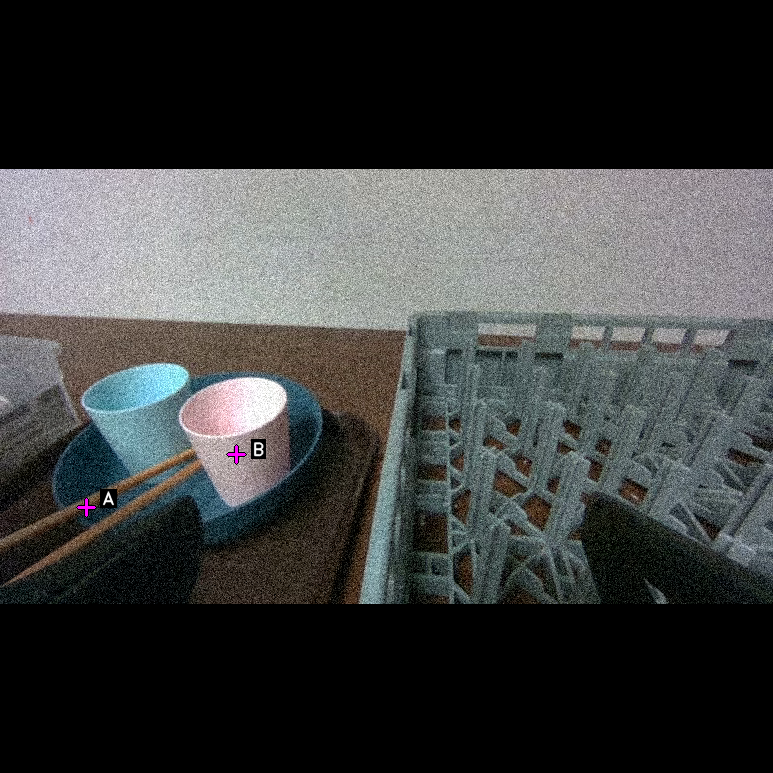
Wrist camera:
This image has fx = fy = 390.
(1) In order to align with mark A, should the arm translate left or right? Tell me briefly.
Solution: Left!
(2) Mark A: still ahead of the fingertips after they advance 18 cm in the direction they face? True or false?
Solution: False.
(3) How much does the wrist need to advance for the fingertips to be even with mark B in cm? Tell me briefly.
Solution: About 14.5 cm.
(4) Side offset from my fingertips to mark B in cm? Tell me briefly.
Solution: Looks like 9.8 cm left.
